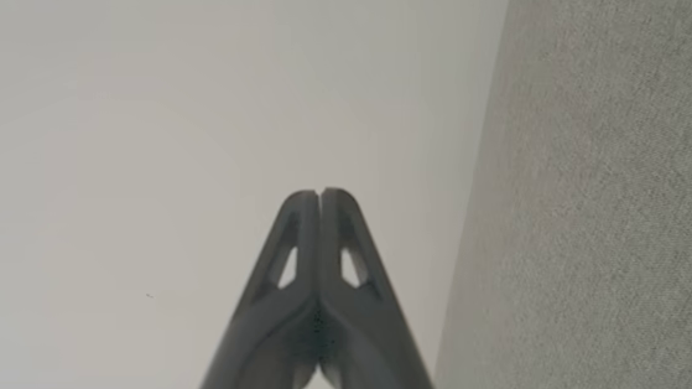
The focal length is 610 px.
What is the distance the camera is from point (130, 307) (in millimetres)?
685

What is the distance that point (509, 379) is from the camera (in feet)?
1.252

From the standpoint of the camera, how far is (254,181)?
616mm

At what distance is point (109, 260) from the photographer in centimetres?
64.7

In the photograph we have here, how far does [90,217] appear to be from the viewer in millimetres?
616

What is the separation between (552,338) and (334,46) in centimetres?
33.4

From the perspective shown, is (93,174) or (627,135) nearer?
(627,135)

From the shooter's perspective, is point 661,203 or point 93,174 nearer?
point 661,203

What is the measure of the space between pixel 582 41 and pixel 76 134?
0.470 metres

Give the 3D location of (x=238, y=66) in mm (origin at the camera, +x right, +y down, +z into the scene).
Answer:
(-100, -117, 548)

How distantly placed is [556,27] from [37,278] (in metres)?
0.580

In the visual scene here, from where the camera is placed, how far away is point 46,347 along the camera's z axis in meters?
0.697

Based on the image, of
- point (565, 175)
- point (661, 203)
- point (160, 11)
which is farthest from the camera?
point (160, 11)

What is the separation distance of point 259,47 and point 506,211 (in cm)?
28.2

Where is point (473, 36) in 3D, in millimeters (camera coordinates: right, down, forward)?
(121, -149, 571)

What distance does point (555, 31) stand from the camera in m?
0.293

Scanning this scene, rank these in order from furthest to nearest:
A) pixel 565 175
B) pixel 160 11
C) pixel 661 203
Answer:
pixel 160 11 → pixel 565 175 → pixel 661 203

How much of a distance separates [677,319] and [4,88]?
54.5cm

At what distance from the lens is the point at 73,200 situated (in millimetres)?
602

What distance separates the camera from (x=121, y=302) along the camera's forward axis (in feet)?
2.229

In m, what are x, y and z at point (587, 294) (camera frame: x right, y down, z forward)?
(0.100, 0.041, 0.268)

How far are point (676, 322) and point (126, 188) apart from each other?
1.684 feet

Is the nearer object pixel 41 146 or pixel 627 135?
pixel 627 135
